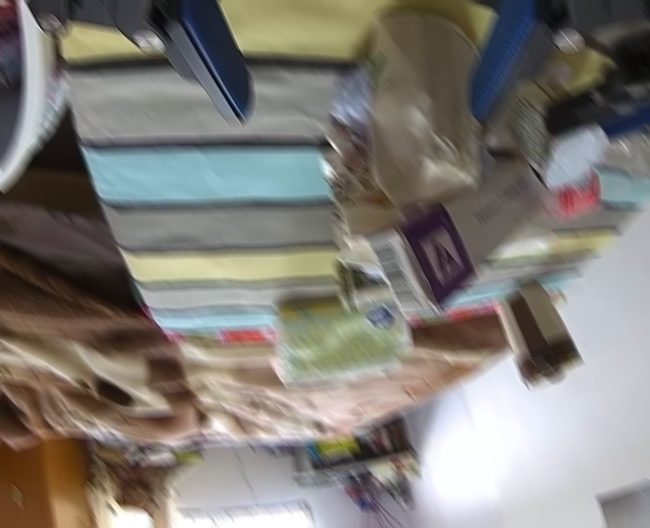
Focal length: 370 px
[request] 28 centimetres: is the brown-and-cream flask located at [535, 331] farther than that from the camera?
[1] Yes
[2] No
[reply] 1
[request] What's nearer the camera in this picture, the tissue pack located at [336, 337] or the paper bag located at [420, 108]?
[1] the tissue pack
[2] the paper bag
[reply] 2
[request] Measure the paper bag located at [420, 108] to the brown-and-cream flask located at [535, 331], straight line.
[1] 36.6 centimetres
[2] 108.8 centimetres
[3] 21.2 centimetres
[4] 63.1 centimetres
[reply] 1
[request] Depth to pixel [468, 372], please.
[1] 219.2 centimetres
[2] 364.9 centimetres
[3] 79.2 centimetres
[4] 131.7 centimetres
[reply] 3
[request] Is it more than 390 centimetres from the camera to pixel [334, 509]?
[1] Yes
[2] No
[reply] 2
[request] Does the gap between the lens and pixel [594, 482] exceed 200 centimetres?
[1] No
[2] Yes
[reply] 1
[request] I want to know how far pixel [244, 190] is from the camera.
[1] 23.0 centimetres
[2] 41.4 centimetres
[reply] 1
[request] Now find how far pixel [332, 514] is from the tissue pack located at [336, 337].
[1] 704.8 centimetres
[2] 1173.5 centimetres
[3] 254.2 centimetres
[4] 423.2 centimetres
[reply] 3
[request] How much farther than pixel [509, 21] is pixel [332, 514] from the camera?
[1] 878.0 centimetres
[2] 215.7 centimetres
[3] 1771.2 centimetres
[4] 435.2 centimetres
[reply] 2
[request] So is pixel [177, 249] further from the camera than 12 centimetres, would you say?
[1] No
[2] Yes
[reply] 2
